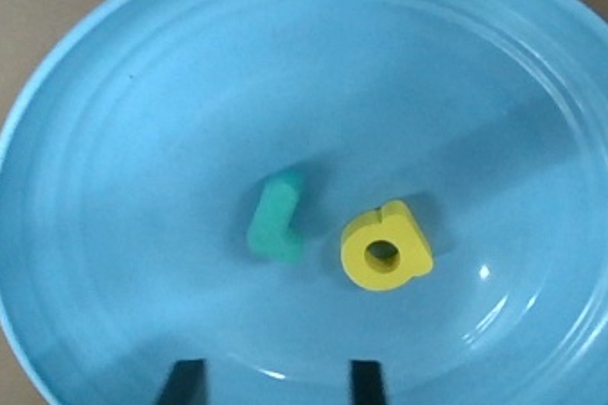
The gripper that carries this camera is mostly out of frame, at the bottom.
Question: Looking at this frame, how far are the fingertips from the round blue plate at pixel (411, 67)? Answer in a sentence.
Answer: The separation between the fingertips and the round blue plate at pixel (411, 67) measures 92 mm.

